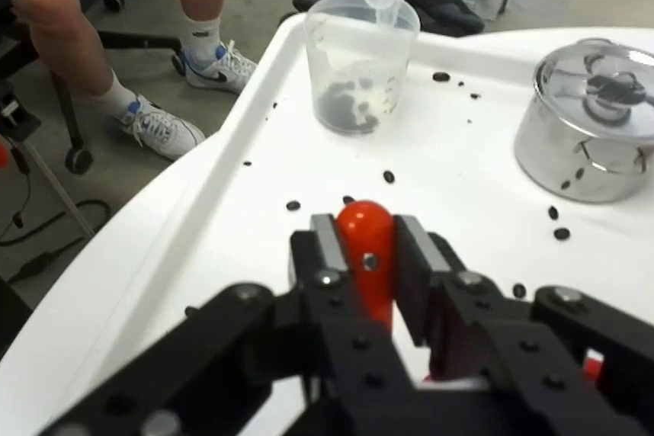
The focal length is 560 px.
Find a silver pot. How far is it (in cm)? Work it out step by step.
Pixel: (616, 105)
Opposite edges: (585, 201), (633, 49)
Span in pixels = √((633 − 585)² + (201 − 49)²) = 159 px
Actual span ≈ 10.9 cm
Depth = focal length × actual span ÷ span in pixels = 560 × 10.9 ÷ 159 = 38.4 cm
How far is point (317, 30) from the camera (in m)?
0.408
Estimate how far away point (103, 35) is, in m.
1.464
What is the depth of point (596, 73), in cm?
37.3
